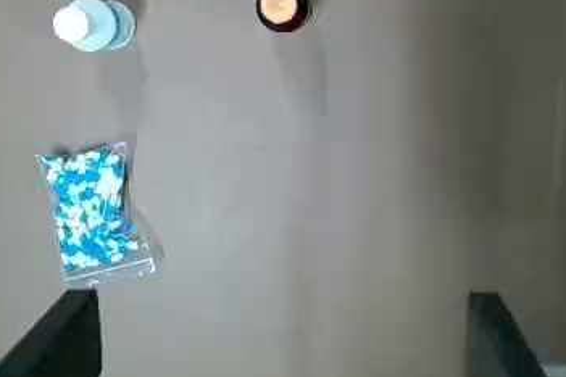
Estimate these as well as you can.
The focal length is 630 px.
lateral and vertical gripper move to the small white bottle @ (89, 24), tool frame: Left 19 cm; up 7 cm.
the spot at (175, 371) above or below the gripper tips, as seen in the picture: Below.
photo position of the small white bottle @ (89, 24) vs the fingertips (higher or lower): Higher.
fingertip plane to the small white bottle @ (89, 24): 37 cm.
